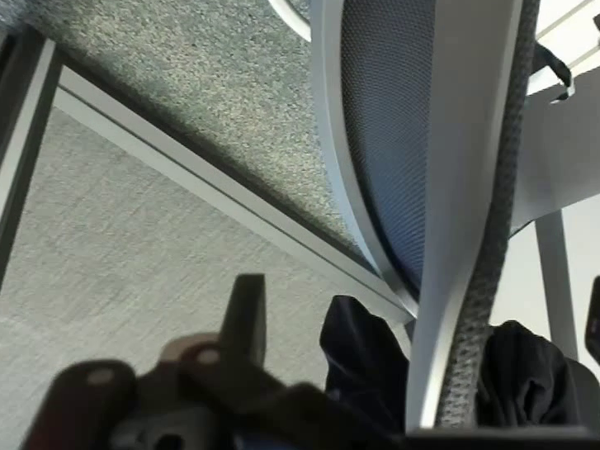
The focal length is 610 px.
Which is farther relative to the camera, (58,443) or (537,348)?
(537,348)

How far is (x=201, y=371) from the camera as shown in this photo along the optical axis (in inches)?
4.39

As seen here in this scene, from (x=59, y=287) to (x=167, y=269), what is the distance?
0.957 ft

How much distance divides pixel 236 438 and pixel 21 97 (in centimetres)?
106.7

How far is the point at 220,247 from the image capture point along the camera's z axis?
165.7cm

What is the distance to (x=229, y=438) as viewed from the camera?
0.105 m

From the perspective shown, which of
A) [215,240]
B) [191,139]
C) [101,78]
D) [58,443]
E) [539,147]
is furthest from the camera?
[215,240]

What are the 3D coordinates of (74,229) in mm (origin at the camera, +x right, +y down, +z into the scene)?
(-570, 10, 1551)

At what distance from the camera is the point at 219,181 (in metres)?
1.508

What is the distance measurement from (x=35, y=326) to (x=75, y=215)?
40.9 cm

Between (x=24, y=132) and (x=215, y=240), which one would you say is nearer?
(x=24, y=132)

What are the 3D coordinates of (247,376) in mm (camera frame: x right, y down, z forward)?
(-9, 27, 109)

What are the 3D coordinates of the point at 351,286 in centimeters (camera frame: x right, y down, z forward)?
(15.7, 18.6, 184.7)

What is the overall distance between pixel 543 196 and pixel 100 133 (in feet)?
3.321

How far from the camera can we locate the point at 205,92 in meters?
1.386

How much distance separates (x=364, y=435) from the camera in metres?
0.087

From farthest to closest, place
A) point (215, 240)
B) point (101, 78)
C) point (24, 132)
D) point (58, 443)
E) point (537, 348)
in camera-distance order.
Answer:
point (215, 240) > point (101, 78) > point (24, 132) > point (537, 348) > point (58, 443)

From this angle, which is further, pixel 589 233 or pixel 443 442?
pixel 589 233

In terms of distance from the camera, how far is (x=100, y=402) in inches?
3.99

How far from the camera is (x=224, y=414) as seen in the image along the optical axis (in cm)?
10.1

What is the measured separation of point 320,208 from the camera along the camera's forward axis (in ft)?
5.420

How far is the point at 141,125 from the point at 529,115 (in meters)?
0.979

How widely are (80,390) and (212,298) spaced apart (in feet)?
5.555
